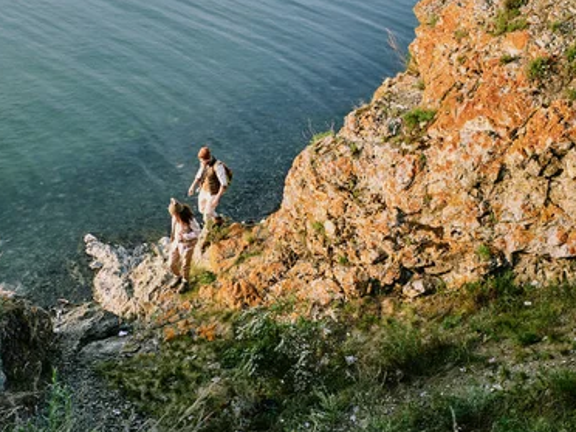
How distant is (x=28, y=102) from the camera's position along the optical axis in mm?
25918

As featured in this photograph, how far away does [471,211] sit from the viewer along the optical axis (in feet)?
39.4

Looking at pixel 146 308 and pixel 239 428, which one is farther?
pixel 146 308

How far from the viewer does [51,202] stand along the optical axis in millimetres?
20844

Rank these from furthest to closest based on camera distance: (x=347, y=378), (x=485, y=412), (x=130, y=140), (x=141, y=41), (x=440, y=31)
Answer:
(x=141, y=41) → (x=130, y=140) → (x=440, y=31) → (x=347, y=378) → (x=485, y=412)

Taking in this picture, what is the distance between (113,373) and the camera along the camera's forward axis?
12.5 meters

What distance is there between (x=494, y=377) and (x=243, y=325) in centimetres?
462

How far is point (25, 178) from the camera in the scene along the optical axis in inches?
851

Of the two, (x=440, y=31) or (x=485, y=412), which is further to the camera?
(x=440, y=31)

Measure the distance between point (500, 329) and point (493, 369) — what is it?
853 millimetres

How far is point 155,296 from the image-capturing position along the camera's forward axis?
15677mm

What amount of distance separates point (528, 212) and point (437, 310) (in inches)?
81.8

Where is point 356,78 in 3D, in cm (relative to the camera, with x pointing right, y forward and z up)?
(284, 3052, 571)

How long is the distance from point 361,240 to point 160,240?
7.75m

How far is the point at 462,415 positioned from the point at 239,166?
1532cm

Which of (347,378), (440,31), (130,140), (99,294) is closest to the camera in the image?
(347,378)

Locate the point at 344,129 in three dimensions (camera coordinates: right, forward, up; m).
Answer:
(1.03, 13.54, 1.60)

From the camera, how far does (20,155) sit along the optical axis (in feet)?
74.4

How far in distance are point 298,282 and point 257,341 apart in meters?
1.53

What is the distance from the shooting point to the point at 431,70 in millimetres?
13510

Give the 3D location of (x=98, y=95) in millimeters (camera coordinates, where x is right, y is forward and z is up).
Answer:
(-7167, 27134, 4567)

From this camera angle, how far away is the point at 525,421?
8952mm

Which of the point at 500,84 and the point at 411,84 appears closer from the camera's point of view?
the point at 500,84
